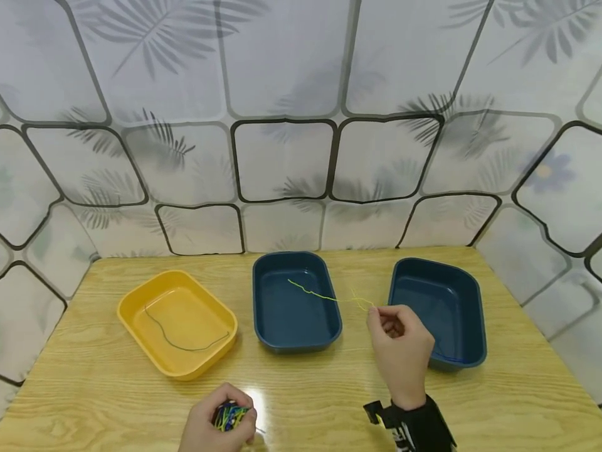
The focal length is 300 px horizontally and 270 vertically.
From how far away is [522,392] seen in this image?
56.6 cm

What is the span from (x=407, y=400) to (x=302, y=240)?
43.9 cm

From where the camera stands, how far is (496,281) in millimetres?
760

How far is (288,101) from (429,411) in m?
0.532

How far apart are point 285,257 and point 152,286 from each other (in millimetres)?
302

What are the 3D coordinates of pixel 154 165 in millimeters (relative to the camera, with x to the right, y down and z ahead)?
(-288, -132, 560)

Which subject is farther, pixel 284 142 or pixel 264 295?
pixel 264 295

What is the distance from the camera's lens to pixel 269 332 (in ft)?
2.011

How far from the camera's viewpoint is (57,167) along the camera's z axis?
0.542m

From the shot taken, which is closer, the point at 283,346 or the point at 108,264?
the point at 283,346

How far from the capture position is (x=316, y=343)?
60.6 cm

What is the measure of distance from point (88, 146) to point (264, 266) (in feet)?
1.493

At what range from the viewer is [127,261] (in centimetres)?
73.5

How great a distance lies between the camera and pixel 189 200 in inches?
24.73

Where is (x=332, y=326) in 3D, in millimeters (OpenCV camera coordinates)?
(64, 231, 639)

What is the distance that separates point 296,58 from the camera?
462 millimetres

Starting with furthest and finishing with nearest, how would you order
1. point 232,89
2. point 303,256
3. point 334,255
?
point 334,255 > point 303,256 > point 232,89

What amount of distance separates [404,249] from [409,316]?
41.3 cm

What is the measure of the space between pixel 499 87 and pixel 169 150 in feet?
1.937

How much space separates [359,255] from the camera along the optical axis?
2.635 ft

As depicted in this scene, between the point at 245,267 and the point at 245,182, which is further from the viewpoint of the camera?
the point at 245,267

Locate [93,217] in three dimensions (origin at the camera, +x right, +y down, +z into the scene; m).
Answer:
(-0.468, -0.022, 0.627)

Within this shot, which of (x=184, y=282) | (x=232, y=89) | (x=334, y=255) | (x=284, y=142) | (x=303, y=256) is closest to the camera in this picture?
(x=232, y=89)
